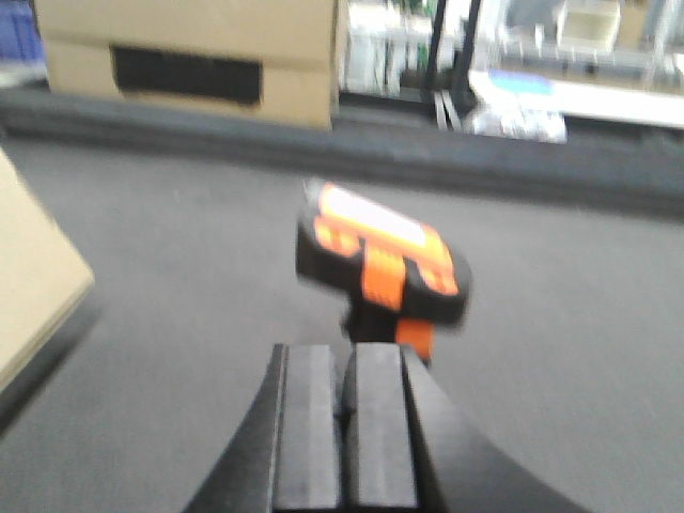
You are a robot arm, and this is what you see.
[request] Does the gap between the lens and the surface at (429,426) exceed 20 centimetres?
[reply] no
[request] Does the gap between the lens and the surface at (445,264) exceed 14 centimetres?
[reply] yes
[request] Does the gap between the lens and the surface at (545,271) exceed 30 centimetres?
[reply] yes
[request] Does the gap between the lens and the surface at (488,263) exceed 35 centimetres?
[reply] yes
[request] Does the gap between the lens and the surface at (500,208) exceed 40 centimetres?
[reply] yes
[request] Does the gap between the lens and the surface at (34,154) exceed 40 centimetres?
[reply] yes
